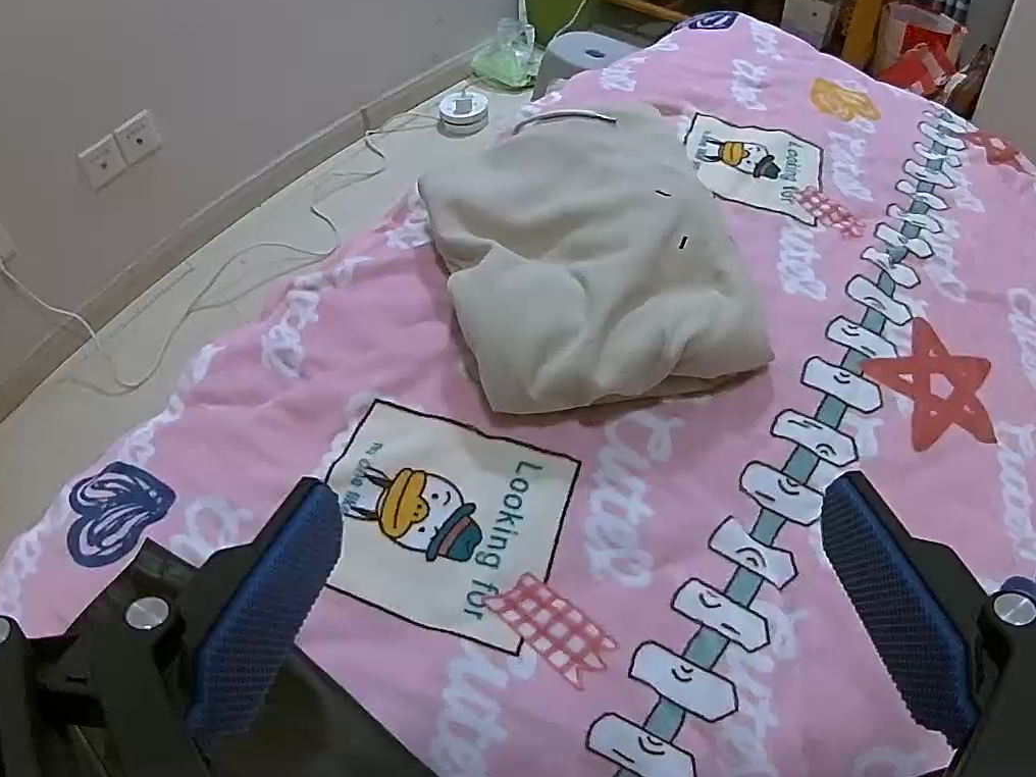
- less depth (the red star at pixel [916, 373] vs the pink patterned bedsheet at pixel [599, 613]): The pink patterned bedsheet.
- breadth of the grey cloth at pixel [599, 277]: 24.6 cm.
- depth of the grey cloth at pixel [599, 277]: 51.9 cm.
